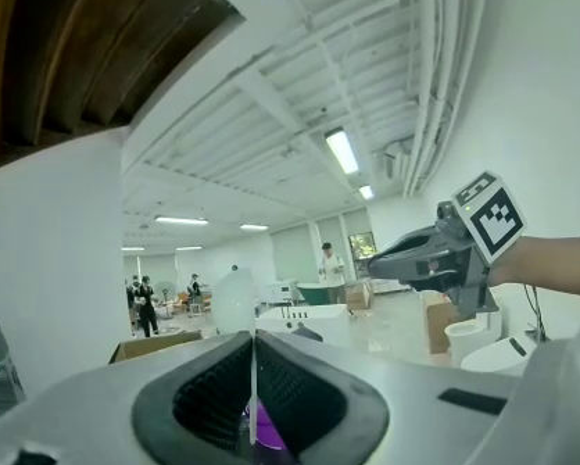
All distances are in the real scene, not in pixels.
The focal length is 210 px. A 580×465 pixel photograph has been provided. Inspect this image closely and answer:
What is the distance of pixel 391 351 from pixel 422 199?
3529mm

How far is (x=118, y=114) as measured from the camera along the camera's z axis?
1.163 meters

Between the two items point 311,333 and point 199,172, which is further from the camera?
point 199,172

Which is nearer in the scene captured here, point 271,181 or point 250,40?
point 250,40

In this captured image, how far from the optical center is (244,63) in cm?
103.3

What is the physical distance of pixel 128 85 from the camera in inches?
34.01

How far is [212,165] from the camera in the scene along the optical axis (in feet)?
8.494

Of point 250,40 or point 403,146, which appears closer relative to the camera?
point 250,40

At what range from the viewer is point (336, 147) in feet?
6.877

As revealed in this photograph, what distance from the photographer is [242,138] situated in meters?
2.161

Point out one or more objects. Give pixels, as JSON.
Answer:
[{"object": "handle", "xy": [268, 430]}]

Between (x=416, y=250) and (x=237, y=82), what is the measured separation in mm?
1436

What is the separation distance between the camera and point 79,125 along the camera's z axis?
2.877 feet

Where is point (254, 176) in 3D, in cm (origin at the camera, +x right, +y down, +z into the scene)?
(-54.6, -89.1, 324.5)

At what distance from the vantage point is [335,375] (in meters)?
0.068

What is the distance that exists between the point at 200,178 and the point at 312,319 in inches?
106.55

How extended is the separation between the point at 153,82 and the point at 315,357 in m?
1.743

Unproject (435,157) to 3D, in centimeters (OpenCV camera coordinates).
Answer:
(242.3, -119.2, 313.6)
